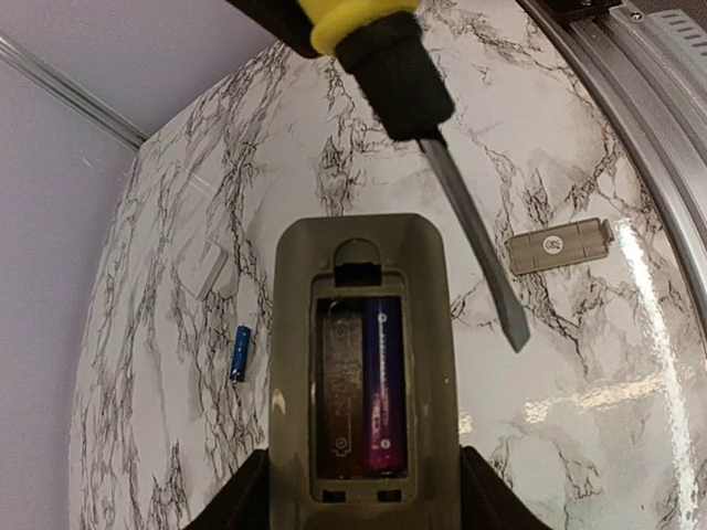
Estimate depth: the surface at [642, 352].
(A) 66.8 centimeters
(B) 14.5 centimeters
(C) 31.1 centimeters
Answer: B
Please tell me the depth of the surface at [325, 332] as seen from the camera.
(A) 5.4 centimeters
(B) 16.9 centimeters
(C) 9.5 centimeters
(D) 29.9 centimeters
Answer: C
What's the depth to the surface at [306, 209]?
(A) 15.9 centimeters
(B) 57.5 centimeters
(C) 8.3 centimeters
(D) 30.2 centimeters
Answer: D
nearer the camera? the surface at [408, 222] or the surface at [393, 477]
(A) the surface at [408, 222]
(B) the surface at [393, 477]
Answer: B
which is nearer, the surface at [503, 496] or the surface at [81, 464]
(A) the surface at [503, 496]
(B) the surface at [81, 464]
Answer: A
